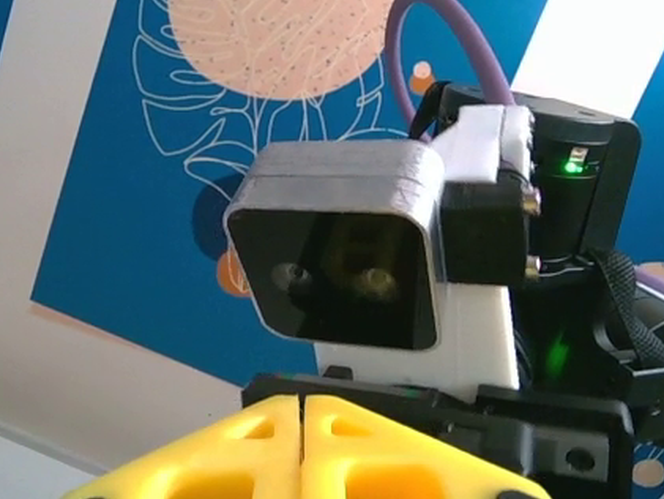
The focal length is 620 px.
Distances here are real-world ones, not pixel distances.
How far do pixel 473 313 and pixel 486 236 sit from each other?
0.078 ft

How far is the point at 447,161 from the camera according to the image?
0.134 m

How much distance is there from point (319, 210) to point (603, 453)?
0.084m

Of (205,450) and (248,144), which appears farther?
(248,144)

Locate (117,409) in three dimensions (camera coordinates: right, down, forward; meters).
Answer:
(-0.260, 0.193, 0.752)

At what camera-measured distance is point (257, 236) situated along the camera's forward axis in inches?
5.23

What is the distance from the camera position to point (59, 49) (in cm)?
64.1

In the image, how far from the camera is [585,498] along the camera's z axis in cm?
14.9

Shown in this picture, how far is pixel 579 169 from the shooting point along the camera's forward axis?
0.653 feet

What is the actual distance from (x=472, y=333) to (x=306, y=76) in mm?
532

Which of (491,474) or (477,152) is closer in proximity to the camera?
(491,474)

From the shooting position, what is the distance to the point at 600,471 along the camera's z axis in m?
0.144

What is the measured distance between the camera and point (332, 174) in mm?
126

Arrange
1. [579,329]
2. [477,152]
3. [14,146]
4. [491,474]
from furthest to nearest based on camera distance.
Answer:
[14,146] → [579,329] → [477,152] → [491,474]

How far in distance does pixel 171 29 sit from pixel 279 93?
134mm

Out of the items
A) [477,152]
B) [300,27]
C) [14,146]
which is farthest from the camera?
[14,146]

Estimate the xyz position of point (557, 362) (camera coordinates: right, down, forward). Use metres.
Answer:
(0.082, 0.041, 0.235)

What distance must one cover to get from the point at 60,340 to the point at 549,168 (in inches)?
26.75

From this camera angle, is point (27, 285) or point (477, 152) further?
point (27, 285)

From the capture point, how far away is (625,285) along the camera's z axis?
0.226 metres

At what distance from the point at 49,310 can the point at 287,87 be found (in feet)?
1.266

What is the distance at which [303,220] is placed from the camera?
0.126m

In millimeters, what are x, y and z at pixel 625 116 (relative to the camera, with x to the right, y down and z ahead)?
(294, -135, 630)
